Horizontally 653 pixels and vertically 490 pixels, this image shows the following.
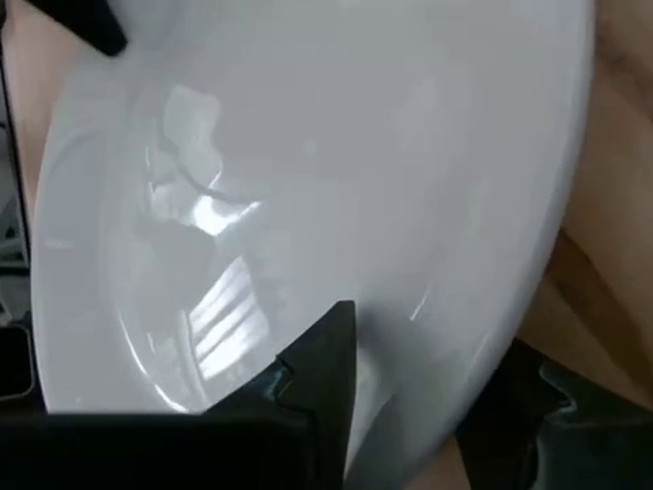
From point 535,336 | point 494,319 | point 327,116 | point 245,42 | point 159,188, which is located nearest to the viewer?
point 494,319

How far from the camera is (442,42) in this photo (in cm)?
10.5

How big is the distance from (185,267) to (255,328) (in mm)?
52

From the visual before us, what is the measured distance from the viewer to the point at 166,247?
0.193 meters

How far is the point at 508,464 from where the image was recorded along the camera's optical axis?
0.237 ft

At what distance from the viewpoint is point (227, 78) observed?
6.74 inches

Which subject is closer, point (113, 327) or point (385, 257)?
point (385, 257)

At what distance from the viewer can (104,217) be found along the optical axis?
22.4 cm

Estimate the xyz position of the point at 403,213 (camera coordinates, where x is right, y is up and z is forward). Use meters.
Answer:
(0.020, 0.008, 0.111)

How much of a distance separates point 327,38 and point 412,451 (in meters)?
0.118

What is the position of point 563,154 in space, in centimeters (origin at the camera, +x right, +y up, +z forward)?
(4.0, 1.5, 7.3)

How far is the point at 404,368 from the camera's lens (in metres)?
0.089

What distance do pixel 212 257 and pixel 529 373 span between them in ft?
0.414

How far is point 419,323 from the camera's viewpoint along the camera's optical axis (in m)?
0.092

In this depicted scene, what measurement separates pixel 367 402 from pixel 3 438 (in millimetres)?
69

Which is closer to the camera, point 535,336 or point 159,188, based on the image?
point 535,336

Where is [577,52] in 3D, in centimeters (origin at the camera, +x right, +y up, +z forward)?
(4.3, 3.3, 7.3)

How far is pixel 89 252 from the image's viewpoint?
8.83 inches

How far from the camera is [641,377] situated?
0.275 ft

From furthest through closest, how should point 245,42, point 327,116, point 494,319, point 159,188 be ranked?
point 159,188 > point 245,42 > point 327,116 > point 494,319

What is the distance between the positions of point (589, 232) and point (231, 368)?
0.380 ft

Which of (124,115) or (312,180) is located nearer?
(312,180)
